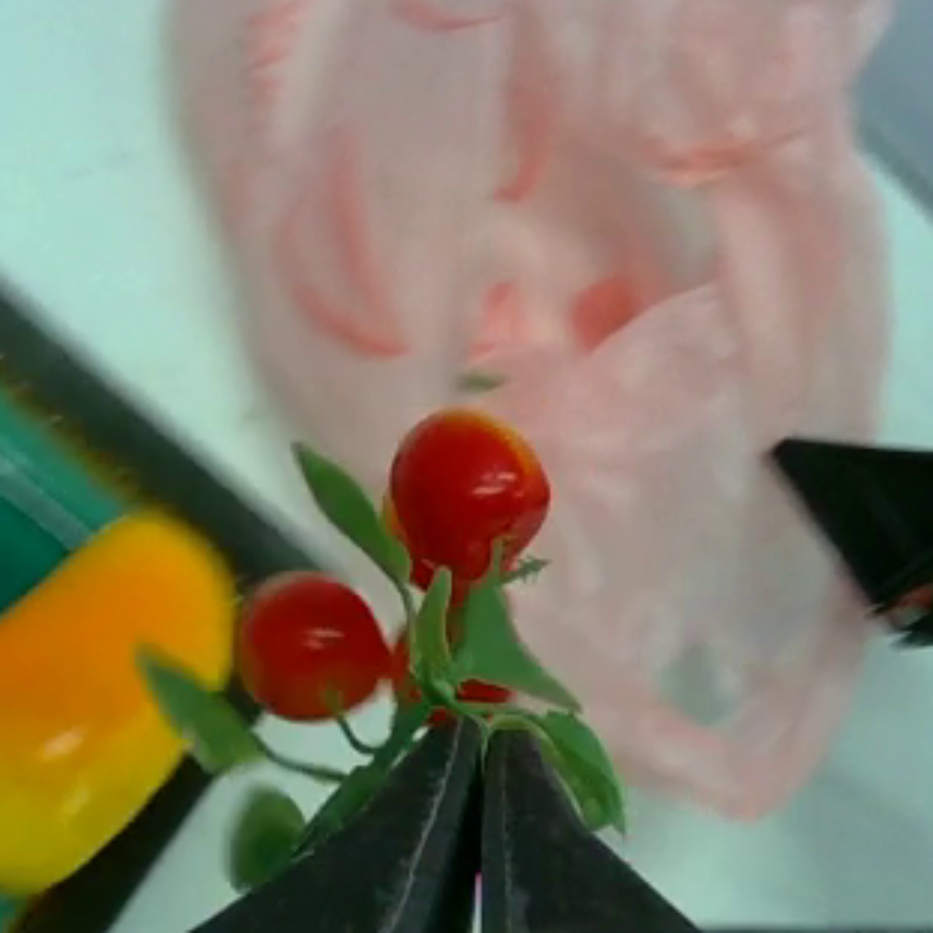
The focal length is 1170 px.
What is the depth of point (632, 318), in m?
0.451
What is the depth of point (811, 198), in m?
0.436
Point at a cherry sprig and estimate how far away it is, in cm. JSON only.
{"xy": [465, 641], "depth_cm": 17.0}
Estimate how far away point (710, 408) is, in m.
0.447
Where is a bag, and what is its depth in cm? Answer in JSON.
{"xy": [417, 139], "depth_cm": 41.2}
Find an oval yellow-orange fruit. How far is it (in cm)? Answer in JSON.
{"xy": [40, 752], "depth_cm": 29.6}
